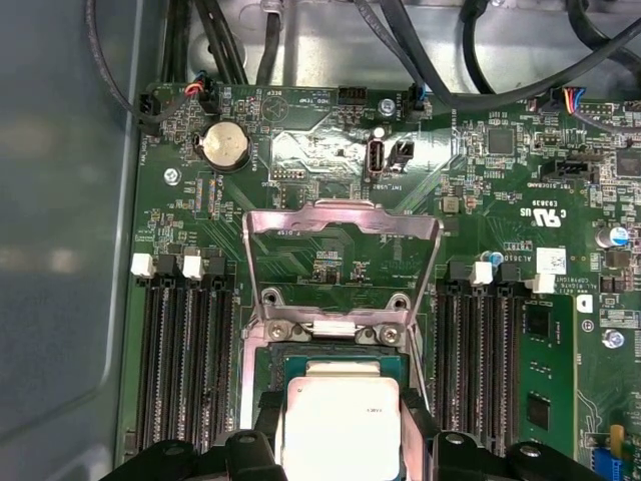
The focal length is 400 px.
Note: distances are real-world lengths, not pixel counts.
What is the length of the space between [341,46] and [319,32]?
0.042 feet

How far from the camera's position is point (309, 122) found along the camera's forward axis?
179mm

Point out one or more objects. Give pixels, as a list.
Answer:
- cpu cover (341,212)

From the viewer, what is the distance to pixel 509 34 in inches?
7.70

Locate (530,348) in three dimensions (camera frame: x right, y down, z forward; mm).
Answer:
(84, 41, 157)

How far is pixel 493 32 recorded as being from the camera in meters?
0.20

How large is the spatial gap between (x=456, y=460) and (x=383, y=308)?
80 mm

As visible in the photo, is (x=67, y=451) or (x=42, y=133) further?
(x=67, y=451)

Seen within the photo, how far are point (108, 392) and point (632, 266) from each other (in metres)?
0.23

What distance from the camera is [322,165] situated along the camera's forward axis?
0.581 ft

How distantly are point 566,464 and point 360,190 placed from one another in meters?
0.12

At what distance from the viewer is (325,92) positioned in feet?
0.59

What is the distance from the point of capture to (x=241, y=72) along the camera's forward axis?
19.3 centimetres

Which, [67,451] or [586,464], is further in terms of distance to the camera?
[586,464]

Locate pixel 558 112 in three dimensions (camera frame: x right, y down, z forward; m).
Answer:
(0.109, -0.060, 0.179)

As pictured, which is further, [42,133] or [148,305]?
[148,305]

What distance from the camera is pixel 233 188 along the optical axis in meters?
0.18

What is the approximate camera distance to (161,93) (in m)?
0.18
